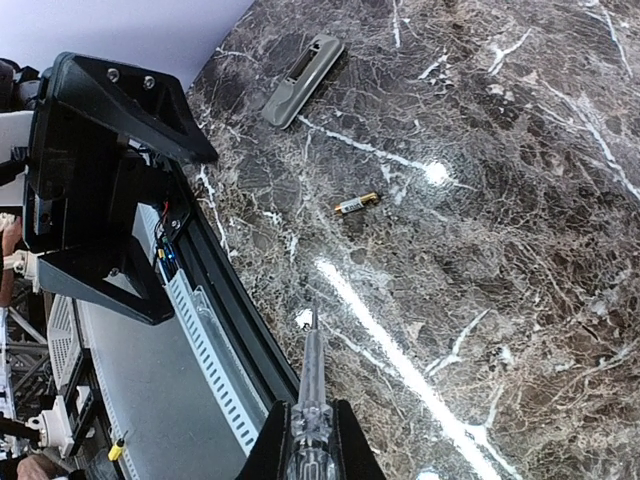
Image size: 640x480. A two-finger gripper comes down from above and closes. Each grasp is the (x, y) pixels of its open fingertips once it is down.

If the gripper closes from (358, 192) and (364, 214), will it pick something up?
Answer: Yes

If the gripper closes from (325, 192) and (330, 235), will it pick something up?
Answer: No

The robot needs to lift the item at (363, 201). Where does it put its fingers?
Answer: [[352, 183], [362, 227]]

